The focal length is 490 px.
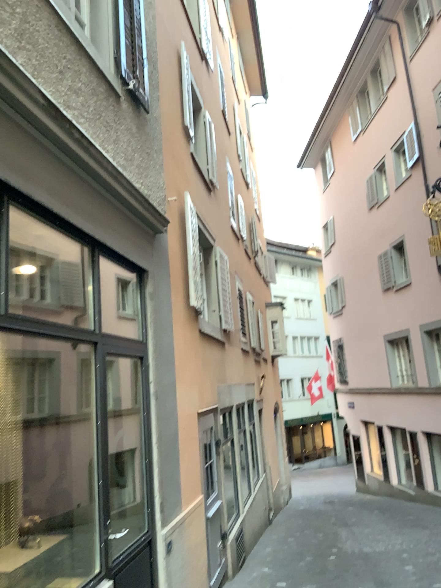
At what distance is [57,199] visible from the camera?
301cm

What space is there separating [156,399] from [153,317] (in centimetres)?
78

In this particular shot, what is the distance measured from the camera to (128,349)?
3.92 m

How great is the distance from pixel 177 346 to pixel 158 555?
1.81m

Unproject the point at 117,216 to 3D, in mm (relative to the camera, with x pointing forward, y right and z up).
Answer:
(3947, -835, 612)

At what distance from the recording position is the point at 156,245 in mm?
4723

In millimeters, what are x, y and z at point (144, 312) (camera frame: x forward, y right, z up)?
(4605, -717, -187)

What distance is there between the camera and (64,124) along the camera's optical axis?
291 centimetres

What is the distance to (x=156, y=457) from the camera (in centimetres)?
432

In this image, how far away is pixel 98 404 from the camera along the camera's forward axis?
10.8ft

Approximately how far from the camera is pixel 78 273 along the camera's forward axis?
11.0ft

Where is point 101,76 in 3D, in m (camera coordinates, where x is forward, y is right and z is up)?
(3.89, -0.95, 1.71)

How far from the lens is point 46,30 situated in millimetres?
2998

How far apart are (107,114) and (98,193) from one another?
2.48ft

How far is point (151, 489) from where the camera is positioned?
14.0 feet

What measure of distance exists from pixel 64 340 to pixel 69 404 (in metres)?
2.04
